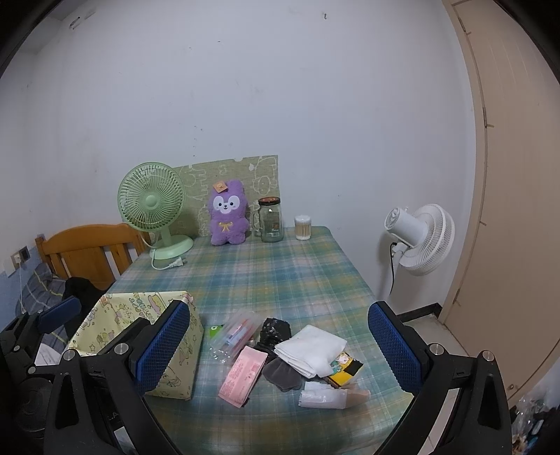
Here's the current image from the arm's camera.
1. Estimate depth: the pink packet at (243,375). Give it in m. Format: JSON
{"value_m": 0.263}
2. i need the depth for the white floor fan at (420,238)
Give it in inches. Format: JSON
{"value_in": 26.5}
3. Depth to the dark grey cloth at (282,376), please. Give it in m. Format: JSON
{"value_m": 0.255}
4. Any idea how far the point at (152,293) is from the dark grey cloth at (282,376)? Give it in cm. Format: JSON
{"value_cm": 25.7}
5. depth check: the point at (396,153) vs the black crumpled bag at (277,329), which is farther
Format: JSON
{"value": "point at (396,153)"}
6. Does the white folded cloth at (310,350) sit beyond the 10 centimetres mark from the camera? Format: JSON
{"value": true}
